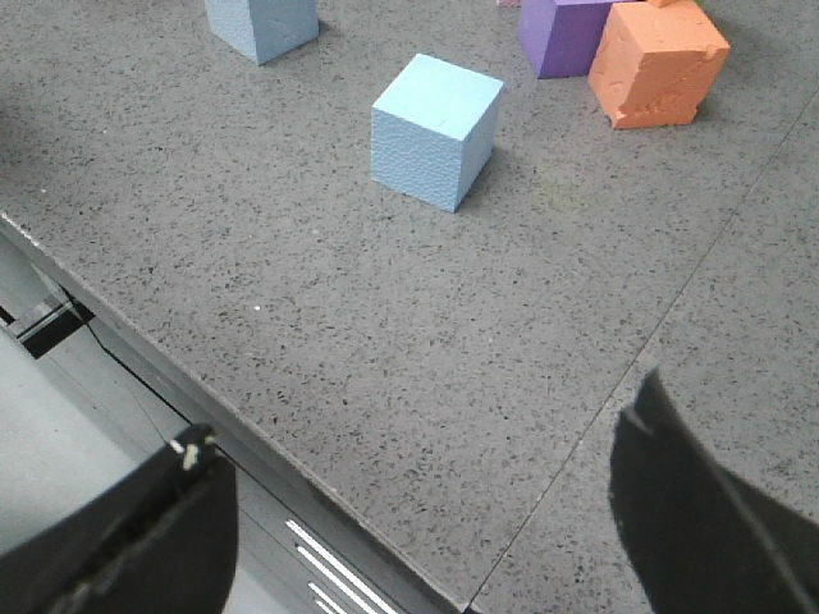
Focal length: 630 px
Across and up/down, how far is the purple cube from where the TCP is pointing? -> 10.3 cm right, then 8.6 cm up.
